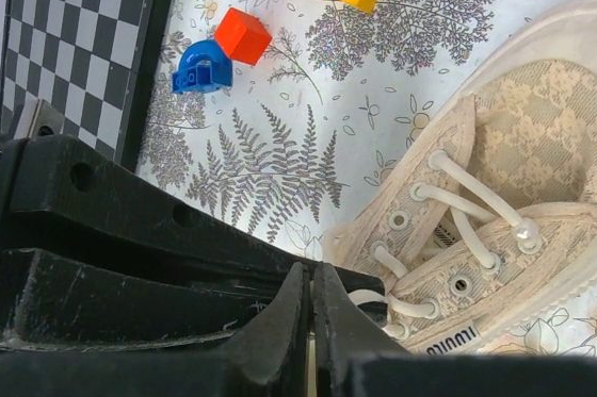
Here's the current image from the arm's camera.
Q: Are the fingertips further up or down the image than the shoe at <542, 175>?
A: Down.
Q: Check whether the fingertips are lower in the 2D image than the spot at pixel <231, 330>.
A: No.
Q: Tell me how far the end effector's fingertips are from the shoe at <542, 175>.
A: 111 millimeters.
